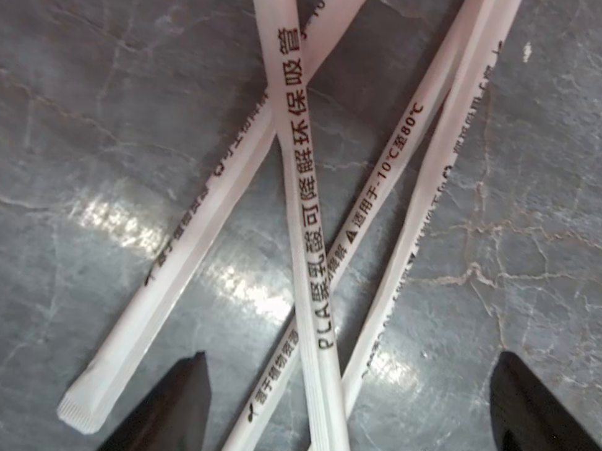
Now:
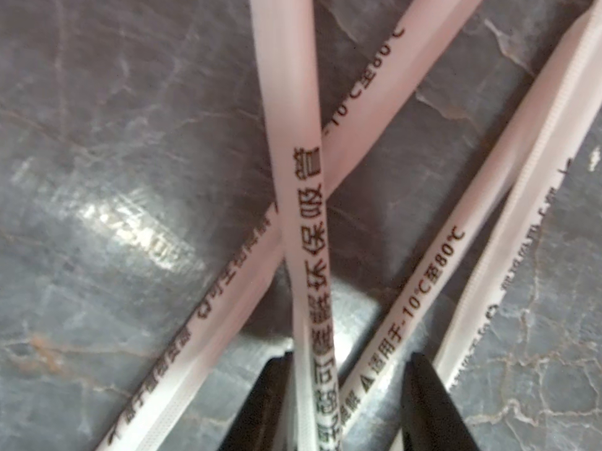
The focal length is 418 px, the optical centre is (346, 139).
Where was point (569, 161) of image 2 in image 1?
[500, 44]
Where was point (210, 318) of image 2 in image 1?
[223, 182]
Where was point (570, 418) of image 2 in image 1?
[525, 281]
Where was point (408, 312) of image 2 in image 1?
[381, 174]
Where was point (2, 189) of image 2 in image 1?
[60, 75]
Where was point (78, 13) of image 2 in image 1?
out of view
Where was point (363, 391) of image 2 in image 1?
[348, 243]
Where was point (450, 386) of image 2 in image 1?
[417, 247]
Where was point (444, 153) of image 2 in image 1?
[405, 45]
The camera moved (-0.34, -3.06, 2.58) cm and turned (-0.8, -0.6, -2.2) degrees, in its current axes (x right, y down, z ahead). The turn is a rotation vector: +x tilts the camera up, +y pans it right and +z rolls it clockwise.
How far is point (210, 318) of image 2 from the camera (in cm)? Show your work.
Match in image 1: (223, 182)
Lens distortion: small, but non-square pixels can throw off triangulation
Estimated depth: about 9.8 cm
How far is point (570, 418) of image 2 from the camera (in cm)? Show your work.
Match in image 1: (525, 281)
Lens distortion: small, but non-square pixels can throw off triangulation
Estimated depth: about 12.7 cm
